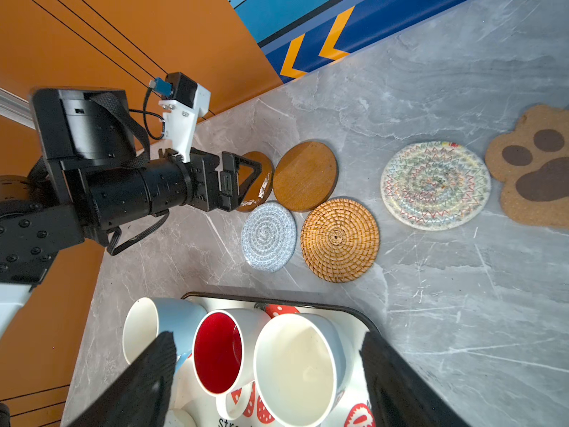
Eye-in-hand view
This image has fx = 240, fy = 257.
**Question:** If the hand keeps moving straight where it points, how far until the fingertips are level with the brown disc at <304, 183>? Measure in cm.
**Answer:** Estimated 28.6 cm.

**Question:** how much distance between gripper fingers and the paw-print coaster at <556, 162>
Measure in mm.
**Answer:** About 319 mm from the paw-print coaster at <556, 162>.

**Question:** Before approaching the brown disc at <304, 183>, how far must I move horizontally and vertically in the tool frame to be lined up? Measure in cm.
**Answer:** It's 5.6 cm to the right and 5.0 cm down in the gripper's frame.

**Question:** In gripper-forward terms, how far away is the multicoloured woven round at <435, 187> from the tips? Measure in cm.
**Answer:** Around 19.5 cm forward.

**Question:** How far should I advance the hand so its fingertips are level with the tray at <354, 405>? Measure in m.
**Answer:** About 0.081 m, forward only.

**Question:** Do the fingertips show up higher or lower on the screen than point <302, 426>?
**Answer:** In the photo, the fingertips appear higher than point <302, 426>.

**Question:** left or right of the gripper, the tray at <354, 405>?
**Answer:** Right for the tray at <354, 405>.

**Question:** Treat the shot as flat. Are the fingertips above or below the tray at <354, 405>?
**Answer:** The fingertips appear above the tray at <354, 405> in the shot.

